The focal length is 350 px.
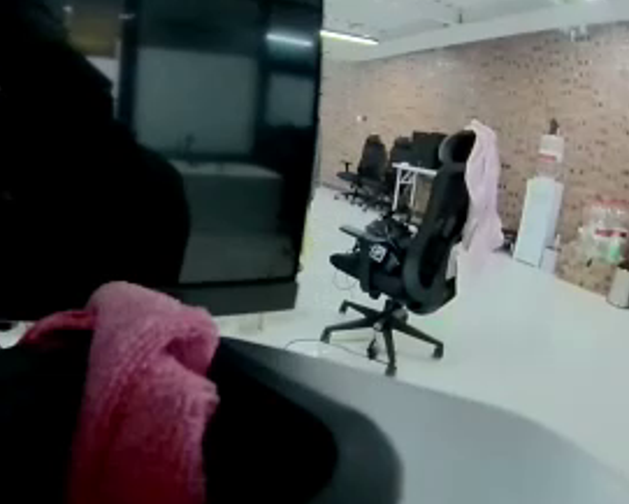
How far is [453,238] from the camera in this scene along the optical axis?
1.816 metres

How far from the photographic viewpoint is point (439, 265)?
184.1 cm

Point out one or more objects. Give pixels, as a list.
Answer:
- small red cloth (142, 407)

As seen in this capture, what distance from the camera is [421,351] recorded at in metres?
2.119

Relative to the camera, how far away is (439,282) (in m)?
1.846

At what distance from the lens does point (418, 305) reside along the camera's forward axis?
6.125 ft

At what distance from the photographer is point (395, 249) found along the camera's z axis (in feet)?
6.272
